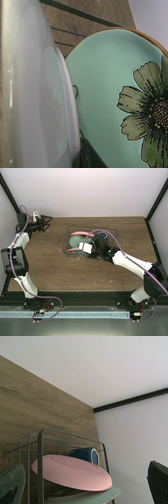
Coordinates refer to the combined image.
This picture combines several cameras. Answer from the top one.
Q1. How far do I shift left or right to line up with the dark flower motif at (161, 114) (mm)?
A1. Maybe 87mm right.

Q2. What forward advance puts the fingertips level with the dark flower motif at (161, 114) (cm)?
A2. Around 4.4cm forward.

